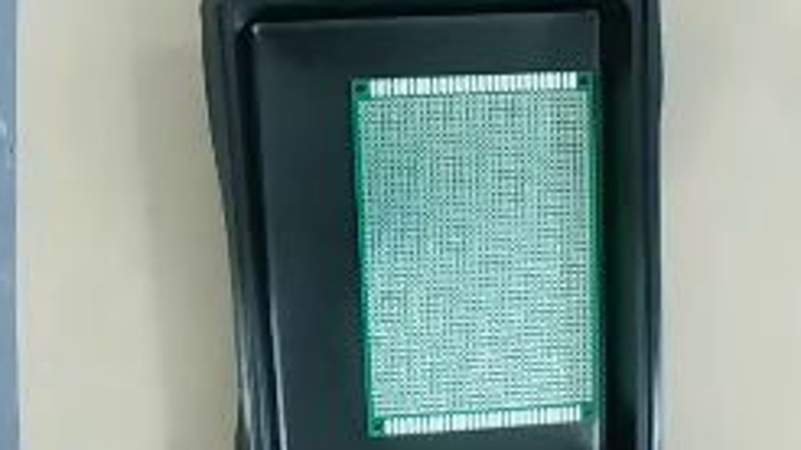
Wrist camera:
Could a parallel gripper set to 200 mm close around the green board at pixel [477, 167]? Return JSON.
Answer: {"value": true}
What's the real length of the green board at pixel [477, 167], longest dimension? In millimetres, please. A rough figure will do. Return JSON.
Answer: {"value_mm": 120}
So how far away from us is the green board at pixel [477, 167] in this picture? In millimetres, please. A rough figure will do. Return JSON.
Answer: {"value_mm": 381}
